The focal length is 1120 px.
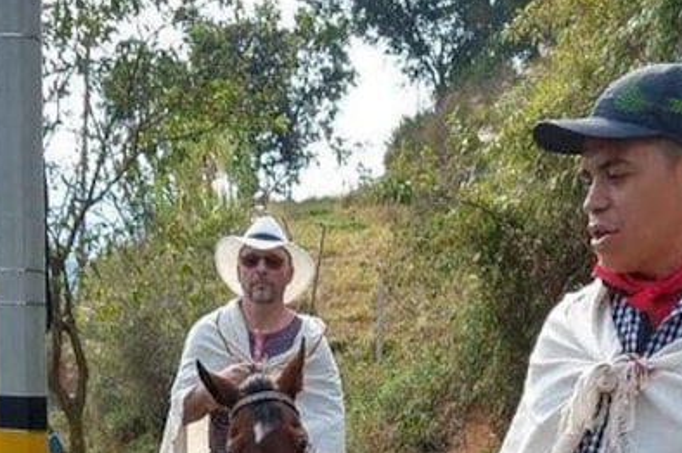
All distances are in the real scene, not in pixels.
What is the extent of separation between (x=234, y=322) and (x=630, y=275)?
10.7 ft

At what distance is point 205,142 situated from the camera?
33.4 feet

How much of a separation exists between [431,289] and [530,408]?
558 inches

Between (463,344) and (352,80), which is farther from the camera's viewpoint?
(352,80)

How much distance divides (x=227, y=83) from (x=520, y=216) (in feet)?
9.28

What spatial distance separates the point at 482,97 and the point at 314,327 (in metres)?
22.7

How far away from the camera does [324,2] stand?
34401 millimetres

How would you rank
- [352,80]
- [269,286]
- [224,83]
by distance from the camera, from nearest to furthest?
[269,286] < [224,83] < [352,80]

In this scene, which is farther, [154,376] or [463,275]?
[154,376]

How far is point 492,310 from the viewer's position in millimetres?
10908

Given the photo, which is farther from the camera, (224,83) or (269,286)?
(224,83)

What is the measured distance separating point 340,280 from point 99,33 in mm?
17144

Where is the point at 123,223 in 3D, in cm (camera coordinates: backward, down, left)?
(-1034, -2, 202)

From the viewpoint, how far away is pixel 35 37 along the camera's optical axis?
548 cm

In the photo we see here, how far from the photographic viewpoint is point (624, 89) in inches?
95.7

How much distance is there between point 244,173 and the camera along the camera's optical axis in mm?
14384

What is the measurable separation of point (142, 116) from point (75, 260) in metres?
1.52

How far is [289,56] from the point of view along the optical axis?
10.3 meters

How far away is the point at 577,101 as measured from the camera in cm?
925

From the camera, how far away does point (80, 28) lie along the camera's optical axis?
958 centimetres

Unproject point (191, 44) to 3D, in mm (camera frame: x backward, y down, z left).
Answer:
(-9875, -1586, 1310)

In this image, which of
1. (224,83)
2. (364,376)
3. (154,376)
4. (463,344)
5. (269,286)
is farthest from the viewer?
(154,376)

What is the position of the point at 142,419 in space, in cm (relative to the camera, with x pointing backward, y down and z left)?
(-2467, 432, 444)
